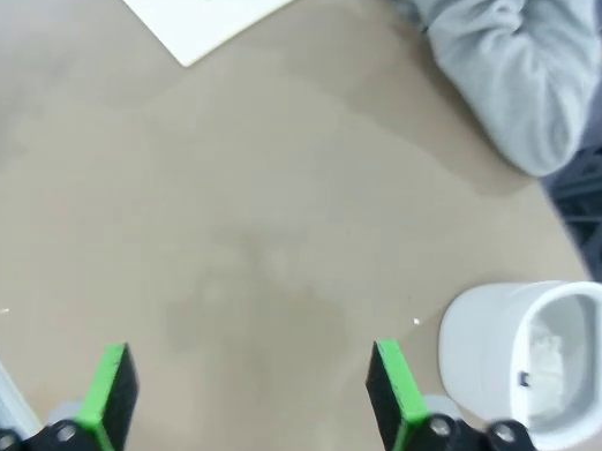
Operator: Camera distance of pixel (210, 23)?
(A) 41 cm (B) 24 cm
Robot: (A)
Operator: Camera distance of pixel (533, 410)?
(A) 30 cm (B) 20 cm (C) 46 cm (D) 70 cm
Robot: (A)
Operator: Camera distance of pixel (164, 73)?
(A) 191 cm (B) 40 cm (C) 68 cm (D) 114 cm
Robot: (B)
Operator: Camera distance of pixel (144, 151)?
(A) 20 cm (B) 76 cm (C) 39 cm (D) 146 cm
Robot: (C)
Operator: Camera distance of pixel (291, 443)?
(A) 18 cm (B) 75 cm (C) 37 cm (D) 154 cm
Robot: (C)
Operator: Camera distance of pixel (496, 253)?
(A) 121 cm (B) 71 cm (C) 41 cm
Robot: (C)
